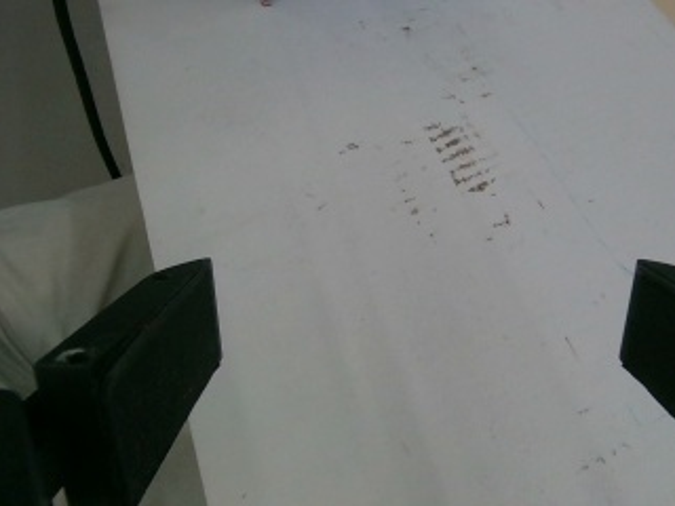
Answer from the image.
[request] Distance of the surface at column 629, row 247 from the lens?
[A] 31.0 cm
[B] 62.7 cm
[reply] [A] 31.0 cm
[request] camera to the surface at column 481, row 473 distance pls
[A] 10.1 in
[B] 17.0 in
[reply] [A] 10.1 in
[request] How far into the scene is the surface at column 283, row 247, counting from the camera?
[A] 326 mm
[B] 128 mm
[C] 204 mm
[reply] [A] 326 mm
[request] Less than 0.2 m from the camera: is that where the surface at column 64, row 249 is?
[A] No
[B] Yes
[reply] [A] No
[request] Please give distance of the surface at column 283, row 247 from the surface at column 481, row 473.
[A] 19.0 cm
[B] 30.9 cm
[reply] [A] 19.0 cm
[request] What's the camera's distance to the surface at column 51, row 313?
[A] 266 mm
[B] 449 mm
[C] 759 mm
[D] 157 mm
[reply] [B] 449 mm
